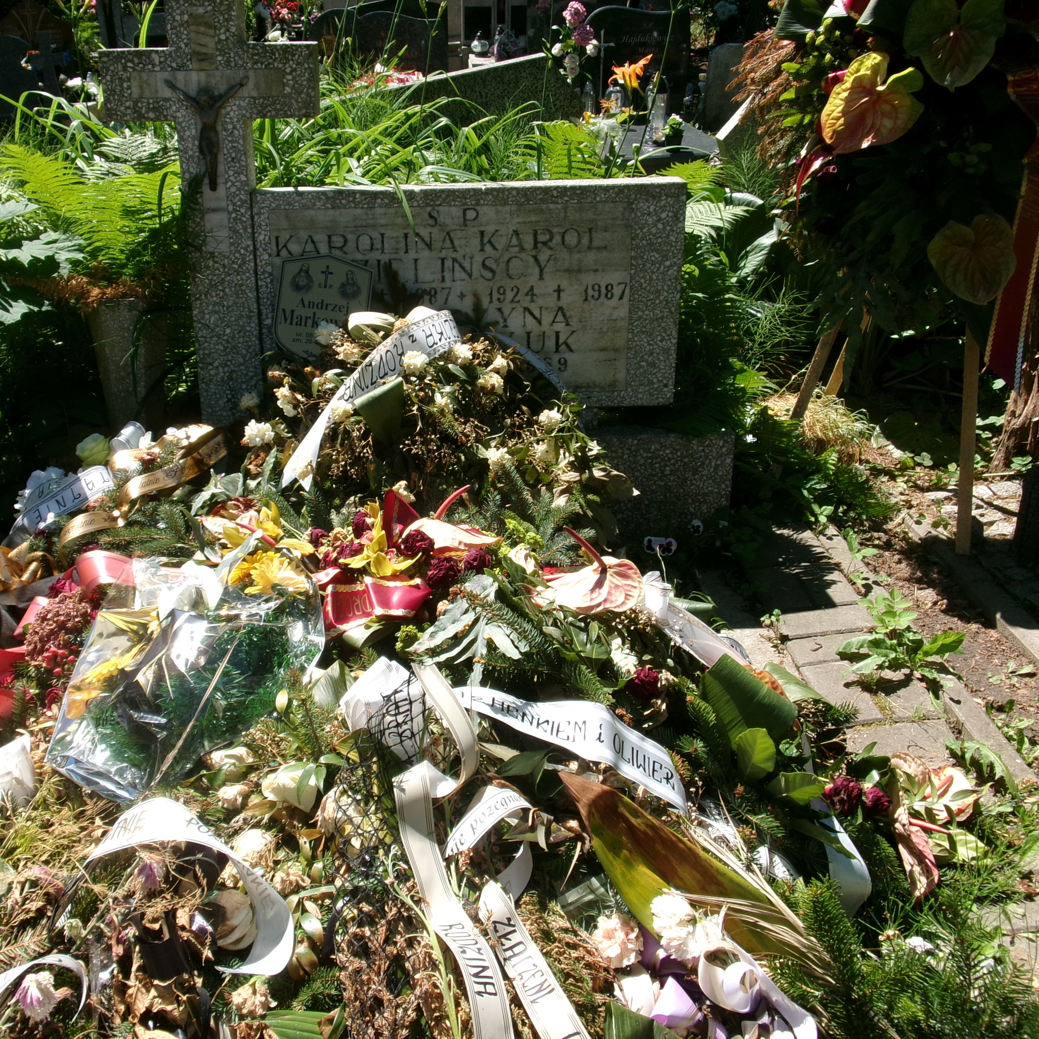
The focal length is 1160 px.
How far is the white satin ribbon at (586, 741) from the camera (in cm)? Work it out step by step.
Edge pixels: (453, 690), (687, 802)
True span: about 39.0 cm
Span in pixels = sqrt((687 - 453)^2 + (802 - 690)^2) = 259 px
Depth = focal length * true span / span in pixels = 1160 * 39.0 / 259 = 174.7 cm
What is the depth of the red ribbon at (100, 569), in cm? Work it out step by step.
Edge pixels: (74, 570), (132, 570)
True span: about 11.5 cm
Span in pixels = 132 - 74 = 58 px
Depth = focal length * true span / span in pixels = 1160 * 11.5 / 58 = 230.0 cm
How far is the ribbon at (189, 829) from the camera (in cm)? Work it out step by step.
Edge pixels: (117, 821), (291, 954)
True span: about 28.3 cm
Span in pixels = sqrt((291 - 117)^2 + (954 - 821)^2) = 219 px
Depth = focal length * true span / span in pixels = 1160 * 28.3 / 219 = 149.9 cm
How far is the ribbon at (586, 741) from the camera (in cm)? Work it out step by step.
Edge pixels: (454, 689), (686, 799)
True span: about 38.5 cm
Span in pixels = sqrt((686 - 454)^2 + (799 - 689)^2) = 257 px
Depth = focal length * true span / span in pixels = 1160 * 38.5 / 257 = 173.8 cm
